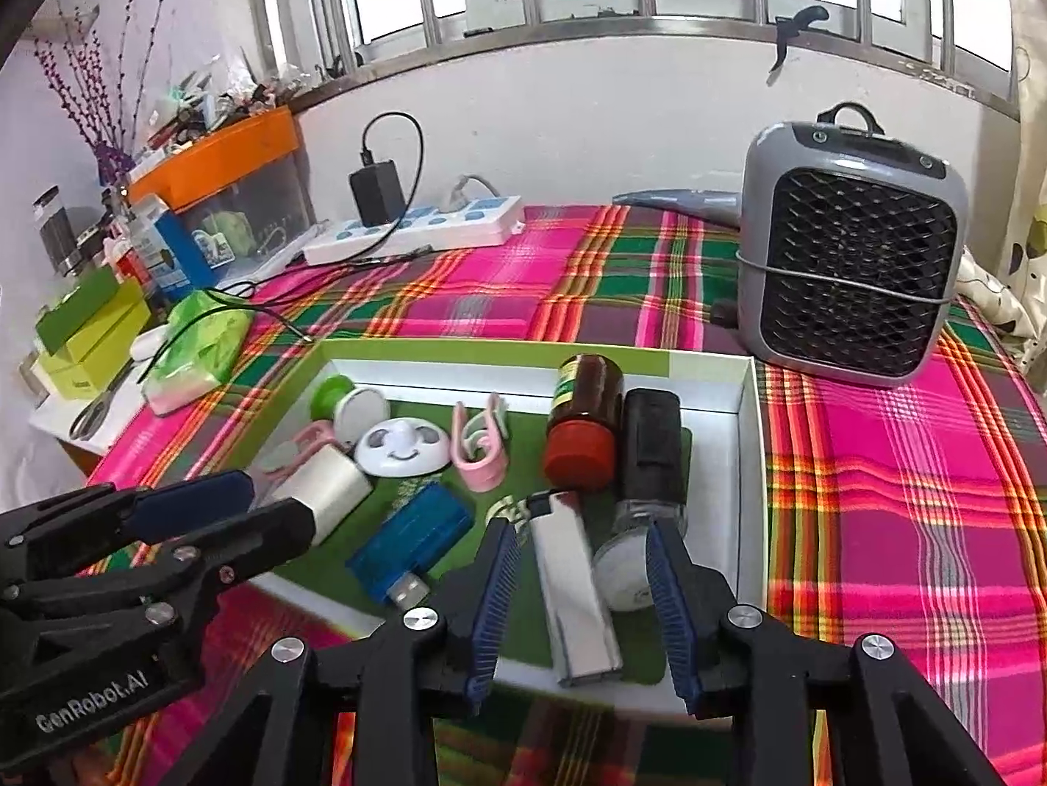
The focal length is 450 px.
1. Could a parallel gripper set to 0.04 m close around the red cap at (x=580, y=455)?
Yes
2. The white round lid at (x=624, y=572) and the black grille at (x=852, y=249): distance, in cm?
16.7 cm
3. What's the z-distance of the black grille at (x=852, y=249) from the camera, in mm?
165 mm
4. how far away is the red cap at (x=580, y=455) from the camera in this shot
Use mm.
170 mm
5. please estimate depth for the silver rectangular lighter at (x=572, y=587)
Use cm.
15.0 cm
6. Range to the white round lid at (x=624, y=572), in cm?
14.0 cm
